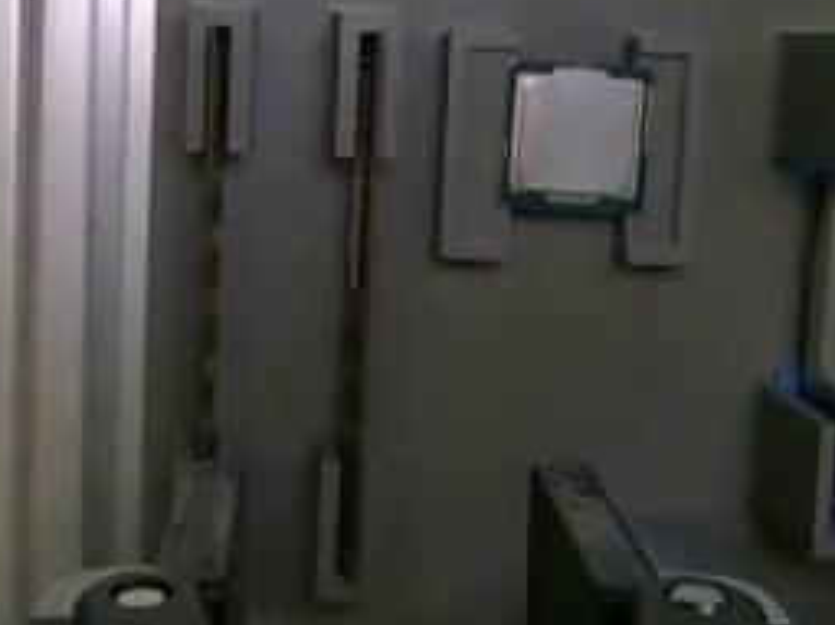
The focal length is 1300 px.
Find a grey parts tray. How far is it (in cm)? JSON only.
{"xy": [440, 279], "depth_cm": 33.3}
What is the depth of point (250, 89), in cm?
31.4
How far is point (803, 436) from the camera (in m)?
0.313
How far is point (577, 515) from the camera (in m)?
0.140
